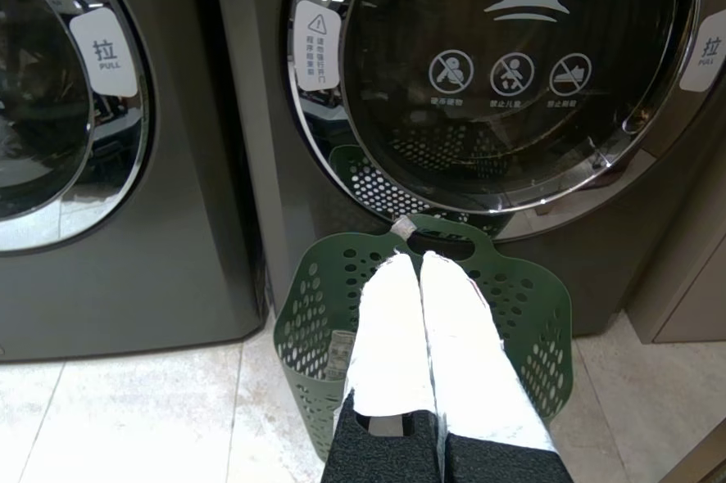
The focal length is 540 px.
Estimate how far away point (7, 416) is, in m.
0.931
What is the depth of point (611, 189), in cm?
76.9
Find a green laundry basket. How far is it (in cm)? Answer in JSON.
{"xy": [526, 295], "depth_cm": 81.6}
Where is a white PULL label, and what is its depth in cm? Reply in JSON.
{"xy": [315, 26], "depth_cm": 58.4}
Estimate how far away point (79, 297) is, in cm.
88.4
